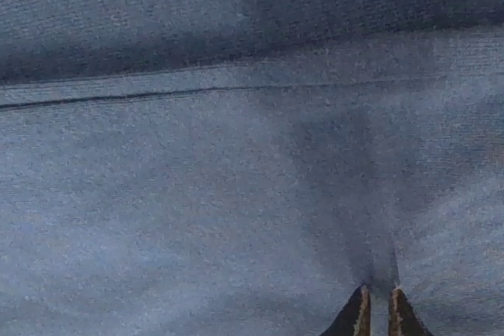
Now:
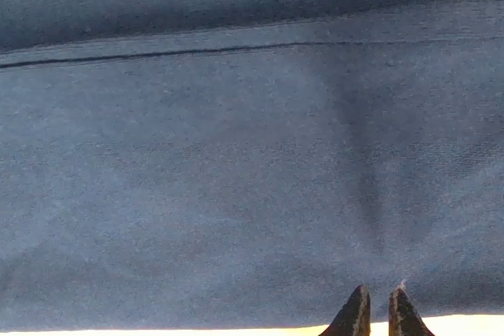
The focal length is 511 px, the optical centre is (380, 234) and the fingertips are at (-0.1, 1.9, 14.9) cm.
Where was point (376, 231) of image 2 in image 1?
[335, 263]
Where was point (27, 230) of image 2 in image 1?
out of view
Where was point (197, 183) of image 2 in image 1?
[133, 221]
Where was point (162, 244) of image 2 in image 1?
[105, 281]
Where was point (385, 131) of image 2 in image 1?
[334, 166]
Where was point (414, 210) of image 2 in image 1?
[374, 243]
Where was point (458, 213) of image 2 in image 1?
[422, 244]
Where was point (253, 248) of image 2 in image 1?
[204, 282]
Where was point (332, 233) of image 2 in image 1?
[288, 266]
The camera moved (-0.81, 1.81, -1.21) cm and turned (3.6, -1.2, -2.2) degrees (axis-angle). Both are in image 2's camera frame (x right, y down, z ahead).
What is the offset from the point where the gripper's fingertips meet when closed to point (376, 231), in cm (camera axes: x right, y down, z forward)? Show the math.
Same point in image 1: (335, 263)
Lens distortion: small
With the camera's turn undone = (335, 263) rotated by (-3.6, 1.2, 2.2) degrees = (344, 294)
Disparity in y = 294 - 231 = 63 px
Pixels from centre = 294 - 234 = 60 px
Depth = (focal length * move down - pixels from centre * move ahead) / disparity = (511 * 1.81 - 60 * (-1.21)) / 63 = (924.91 - (-72.6)) / 63 = 997.51 / 63 = 15.8 cm
Right of the camera = (x - centre x) * depth / focal length = (376 - 380) * 15.8 / 511 = -0.1 cm
Down from the camera = (y - centre y) * depth / focal length = (231 - 234) * 15.8 / 511 = -0.1 cm
Offset = (right, down, depth) - fingertips = (-0.1, -0.1, 15.8) - (-0.1, 1.9, 14.9) = (0.0, -2.0, 0.9) cm
Would the fingertips close on that exact spot? no
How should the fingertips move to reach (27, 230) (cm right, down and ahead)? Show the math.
Same point in image 1: out of view, so can't triangulate
Depth ≈ 16.6 cm
Right of the camera = (x - centre x) * depth / focal length = (27 - 380) * 16.6 / 511 = -11.5 cm
Down from the camera = (y - centre y) * depth / focal length = (230 - 234) * 16.6 / 511 = -0.1 cm
Offset = (right, down, depth) - fingertips = (-11.5, -0.1, 16.6) - (-0.1, 1.9, 14.9) = (-11.4, -2.0, 1.7) cm
Would the fingertips close on that exact spot? no
